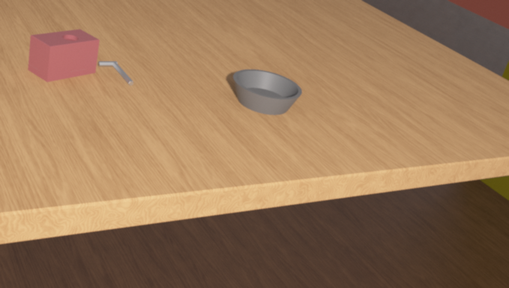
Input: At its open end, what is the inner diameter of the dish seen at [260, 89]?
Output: 7.6cm
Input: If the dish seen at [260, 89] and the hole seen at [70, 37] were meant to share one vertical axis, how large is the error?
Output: 23.1cm
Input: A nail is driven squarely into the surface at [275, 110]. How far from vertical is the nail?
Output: 67°
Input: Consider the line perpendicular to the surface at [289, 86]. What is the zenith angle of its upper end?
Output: 67°
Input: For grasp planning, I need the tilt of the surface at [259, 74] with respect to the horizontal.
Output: 66°
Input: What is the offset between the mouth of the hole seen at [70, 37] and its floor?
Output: 0.5cm
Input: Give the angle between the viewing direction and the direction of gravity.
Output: 64°
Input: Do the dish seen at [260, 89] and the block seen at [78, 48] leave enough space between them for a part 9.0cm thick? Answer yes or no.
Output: yes
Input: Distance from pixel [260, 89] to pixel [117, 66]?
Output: 17.5cm
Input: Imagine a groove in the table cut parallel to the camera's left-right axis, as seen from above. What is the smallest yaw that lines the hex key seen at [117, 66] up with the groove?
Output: 58°
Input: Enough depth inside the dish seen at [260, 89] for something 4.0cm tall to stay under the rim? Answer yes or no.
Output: no
